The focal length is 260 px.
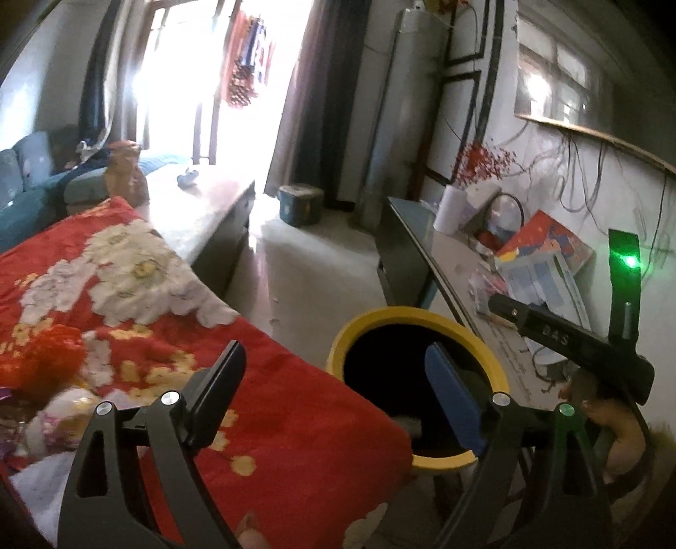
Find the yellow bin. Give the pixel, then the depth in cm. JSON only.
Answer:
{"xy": [338, 342], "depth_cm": 33.1}

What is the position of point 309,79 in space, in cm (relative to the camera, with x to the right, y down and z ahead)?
(-19.2, -143.3, 146.8)

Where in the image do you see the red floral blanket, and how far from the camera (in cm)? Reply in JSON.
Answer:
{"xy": [126, 275], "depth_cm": 26.0}

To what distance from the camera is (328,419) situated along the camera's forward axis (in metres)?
0.182

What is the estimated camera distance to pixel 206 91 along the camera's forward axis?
1.667 meters

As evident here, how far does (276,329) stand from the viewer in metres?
1.025

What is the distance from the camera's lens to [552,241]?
62.0 cm

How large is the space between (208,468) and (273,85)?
296.3 centimetres

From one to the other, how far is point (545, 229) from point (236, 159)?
2.620m

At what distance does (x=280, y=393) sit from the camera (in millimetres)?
195

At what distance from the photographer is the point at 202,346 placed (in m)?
0.220

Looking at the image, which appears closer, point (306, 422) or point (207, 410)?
point (207, 410)

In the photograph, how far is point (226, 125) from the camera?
2176 mm

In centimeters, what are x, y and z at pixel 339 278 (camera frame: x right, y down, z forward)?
(1.9, 0.6, 140.1)

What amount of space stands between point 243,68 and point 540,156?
2.707 metres

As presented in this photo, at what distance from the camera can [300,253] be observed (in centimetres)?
155.2

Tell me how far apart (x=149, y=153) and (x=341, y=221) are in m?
1.765

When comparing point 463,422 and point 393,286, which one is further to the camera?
point 393,286

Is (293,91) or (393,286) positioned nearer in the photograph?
(393,286)
